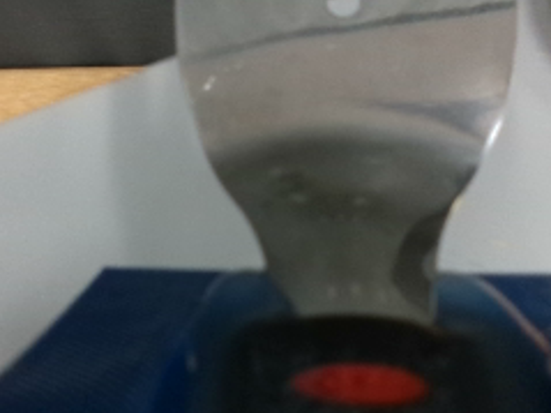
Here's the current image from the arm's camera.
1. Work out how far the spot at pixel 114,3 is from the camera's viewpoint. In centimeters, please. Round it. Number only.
42
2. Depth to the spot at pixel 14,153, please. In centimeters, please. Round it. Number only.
17
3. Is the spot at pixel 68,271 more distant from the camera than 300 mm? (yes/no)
no
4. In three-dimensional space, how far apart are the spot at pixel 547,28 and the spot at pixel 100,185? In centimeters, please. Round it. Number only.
11
